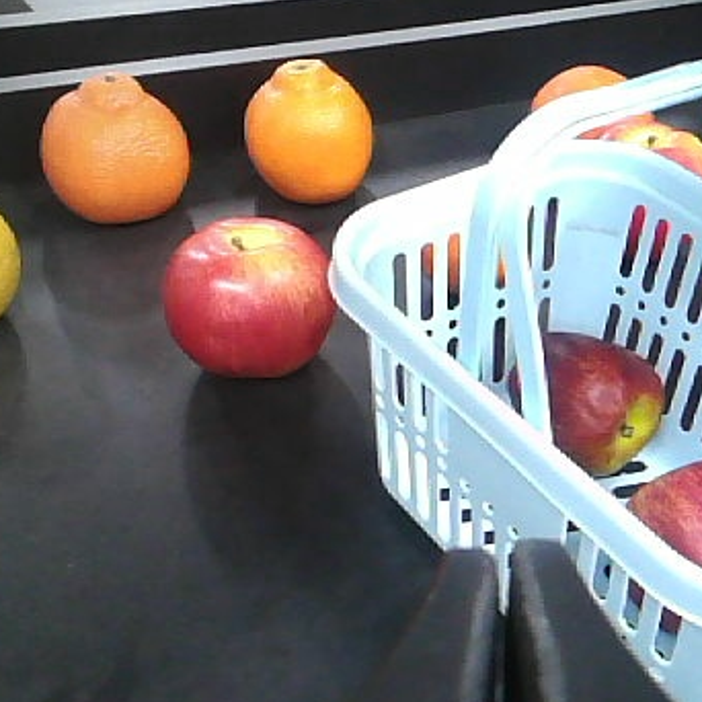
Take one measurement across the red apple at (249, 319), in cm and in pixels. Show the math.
Actual size ≈ 9.1 cm
Endpoints: (249, 218), (249, 376)
Size in the image = 376 − 218 = 158 px
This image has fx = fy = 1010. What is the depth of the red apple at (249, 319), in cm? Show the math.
Depth = focal length × actual size / size in the image = 1010 × 9.1 / 158 = 58.2 cm
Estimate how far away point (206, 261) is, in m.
0.55
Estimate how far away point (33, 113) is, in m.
0.71
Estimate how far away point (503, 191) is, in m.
0.33
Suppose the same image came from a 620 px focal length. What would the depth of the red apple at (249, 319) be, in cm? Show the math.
Depth = focal length × actual size / size in the image = 620 × 9.1 / 158 = 35.7 cm
